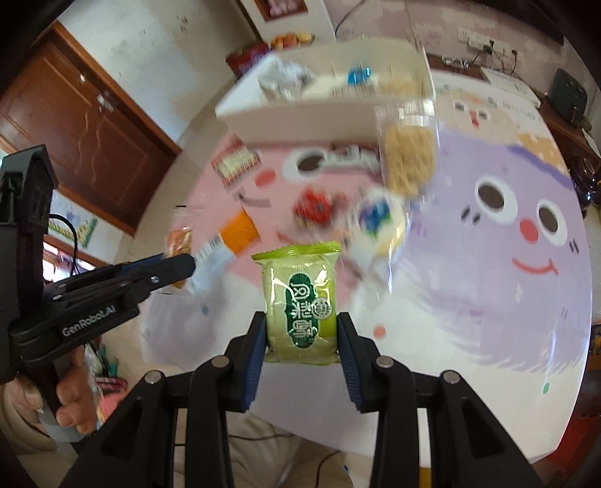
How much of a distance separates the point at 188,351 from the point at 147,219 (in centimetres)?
179.1

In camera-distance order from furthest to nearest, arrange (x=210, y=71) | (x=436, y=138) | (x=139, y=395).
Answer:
(x=210, y=71) → (x=436, y=138) → (x=139, y=395)

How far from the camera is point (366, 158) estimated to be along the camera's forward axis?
254 millimetres

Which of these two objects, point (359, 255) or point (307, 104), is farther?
point (307, 104)

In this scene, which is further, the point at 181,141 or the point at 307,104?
the point at 181,141

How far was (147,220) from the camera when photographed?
1.570 metres

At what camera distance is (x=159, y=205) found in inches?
61.80

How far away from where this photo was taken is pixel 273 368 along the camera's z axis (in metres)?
0.223

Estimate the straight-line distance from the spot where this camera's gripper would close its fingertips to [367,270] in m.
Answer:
0.112

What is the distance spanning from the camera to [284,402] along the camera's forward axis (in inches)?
8.12

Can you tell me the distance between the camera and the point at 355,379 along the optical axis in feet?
0.259

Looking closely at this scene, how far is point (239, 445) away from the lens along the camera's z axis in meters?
0.310

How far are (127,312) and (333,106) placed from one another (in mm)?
278

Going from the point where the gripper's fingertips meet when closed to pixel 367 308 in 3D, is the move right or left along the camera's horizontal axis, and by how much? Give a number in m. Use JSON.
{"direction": "right", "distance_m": 0.064}

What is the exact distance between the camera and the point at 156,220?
1515mm

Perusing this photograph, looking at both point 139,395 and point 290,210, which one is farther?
point 290,210

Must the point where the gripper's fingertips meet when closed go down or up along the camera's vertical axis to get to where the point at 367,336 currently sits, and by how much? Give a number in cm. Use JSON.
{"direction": "down", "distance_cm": 3.8}

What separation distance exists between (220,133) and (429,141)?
1.914 meters

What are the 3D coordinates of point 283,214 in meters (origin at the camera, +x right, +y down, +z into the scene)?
(-0.022, -0.055, 0.285)

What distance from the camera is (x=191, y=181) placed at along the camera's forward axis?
4.962ft

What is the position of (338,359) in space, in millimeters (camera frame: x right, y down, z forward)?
(19, 53, 112)

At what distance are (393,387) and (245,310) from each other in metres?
0.215

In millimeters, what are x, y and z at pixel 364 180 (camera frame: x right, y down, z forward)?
(78, -96, 264)

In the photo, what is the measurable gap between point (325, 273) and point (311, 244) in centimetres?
1.8

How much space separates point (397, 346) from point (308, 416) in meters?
0.114

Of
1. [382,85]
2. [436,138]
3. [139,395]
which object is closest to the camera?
[139,395]

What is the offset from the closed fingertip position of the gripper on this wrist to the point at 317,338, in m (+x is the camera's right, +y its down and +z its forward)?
(0.007, 0.004, -0.017)
